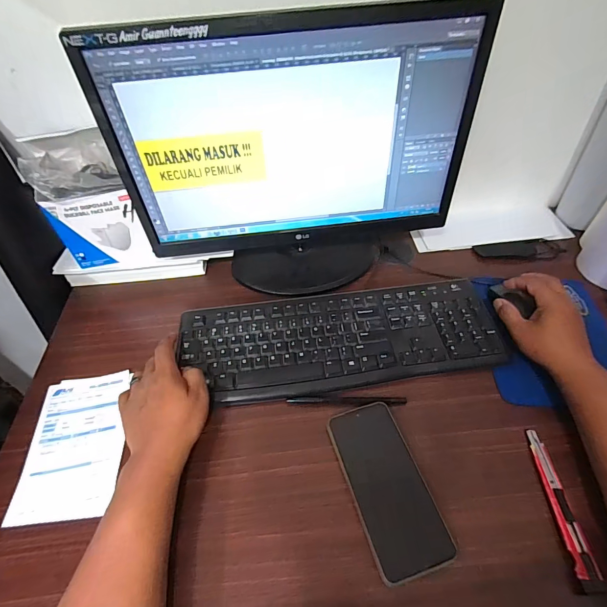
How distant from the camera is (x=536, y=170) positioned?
62.0 cm

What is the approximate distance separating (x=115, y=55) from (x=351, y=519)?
0.525 metres

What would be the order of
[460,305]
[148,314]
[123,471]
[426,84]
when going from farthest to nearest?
[148,314] > [460,305] > [426,84] > [123,471]

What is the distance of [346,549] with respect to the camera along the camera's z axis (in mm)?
349

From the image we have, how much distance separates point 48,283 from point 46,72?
30.3cm

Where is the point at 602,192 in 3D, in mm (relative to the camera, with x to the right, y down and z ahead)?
(491, -183, 586)

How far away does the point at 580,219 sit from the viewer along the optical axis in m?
0.631

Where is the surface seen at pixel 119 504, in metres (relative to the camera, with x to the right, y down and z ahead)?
(-0.170, 0.186, 0.330)

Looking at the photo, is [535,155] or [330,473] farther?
[535,155]

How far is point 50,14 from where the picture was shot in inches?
16.56

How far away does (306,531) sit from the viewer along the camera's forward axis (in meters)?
0.363

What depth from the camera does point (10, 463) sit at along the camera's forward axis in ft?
1.346

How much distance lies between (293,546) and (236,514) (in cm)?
6.8

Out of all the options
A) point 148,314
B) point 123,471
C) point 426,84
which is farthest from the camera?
point 148,314

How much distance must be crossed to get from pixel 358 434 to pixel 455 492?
114mm

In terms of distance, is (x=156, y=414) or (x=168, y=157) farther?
(x=168, y=157)

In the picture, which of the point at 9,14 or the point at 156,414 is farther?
the point at 9,14

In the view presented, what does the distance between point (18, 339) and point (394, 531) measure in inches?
30.57

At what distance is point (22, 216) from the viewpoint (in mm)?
531

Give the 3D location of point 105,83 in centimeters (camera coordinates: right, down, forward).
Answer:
(-20.9, -23.1, 37.6)

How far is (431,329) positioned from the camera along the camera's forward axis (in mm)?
495

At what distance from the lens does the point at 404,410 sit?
0.438 meters

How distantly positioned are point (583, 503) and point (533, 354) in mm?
162
